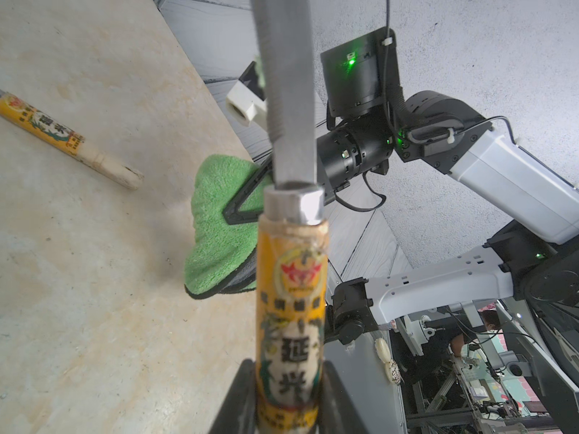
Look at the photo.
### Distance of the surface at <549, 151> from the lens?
About 54 cm.

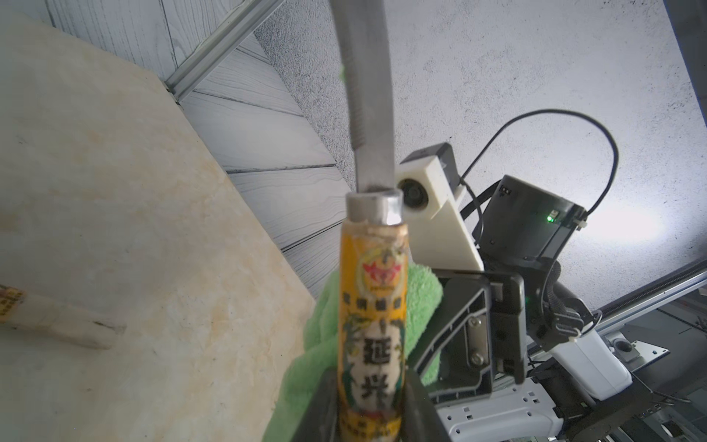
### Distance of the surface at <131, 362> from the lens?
About 23 cm.

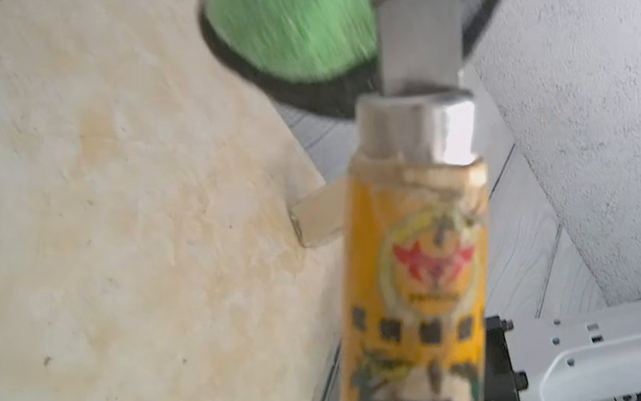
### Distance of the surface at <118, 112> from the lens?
About 40 cm.

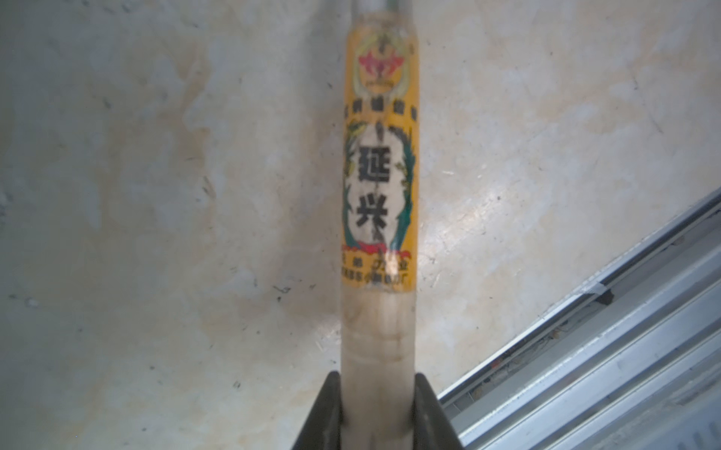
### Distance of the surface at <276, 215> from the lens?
About 10 cm.

